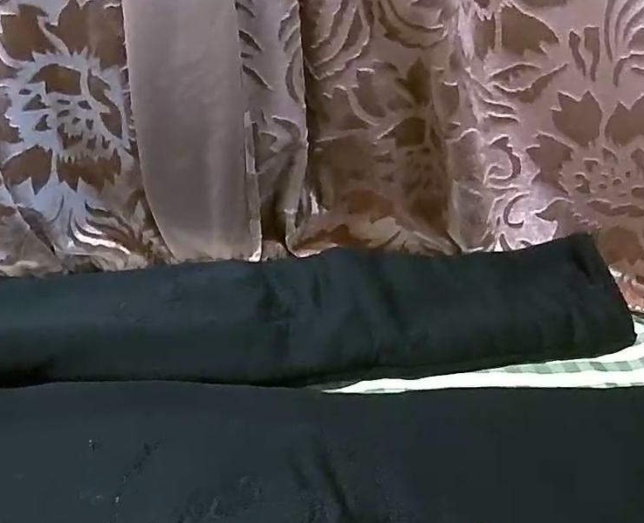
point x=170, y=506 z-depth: 23 centimeters
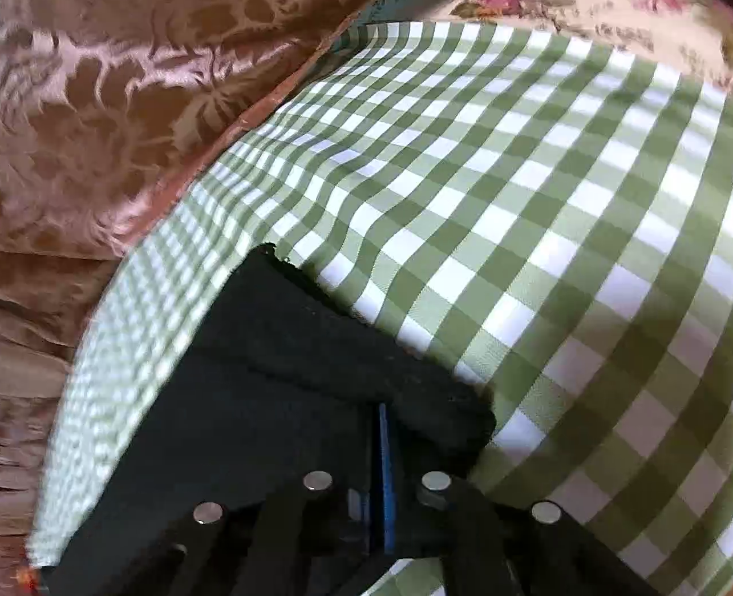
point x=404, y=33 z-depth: 23 centimeters
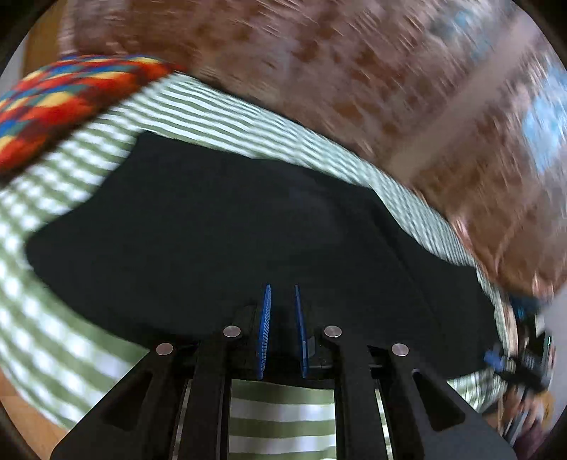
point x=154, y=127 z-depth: 24 centimeters
